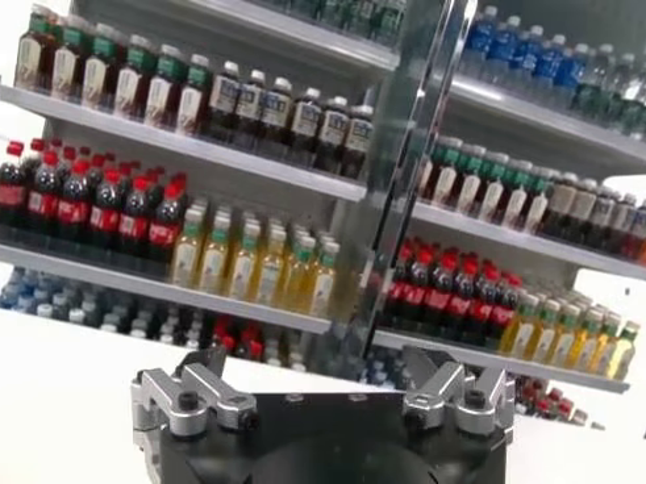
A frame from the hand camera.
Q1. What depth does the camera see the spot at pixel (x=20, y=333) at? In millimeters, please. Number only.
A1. 501

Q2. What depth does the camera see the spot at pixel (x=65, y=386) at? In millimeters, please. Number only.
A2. 437

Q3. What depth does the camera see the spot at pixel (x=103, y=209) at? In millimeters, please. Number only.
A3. 994

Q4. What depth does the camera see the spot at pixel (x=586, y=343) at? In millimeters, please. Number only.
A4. 1348

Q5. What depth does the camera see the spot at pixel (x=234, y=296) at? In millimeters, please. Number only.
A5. 1095

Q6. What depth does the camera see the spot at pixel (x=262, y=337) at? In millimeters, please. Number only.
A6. 1286

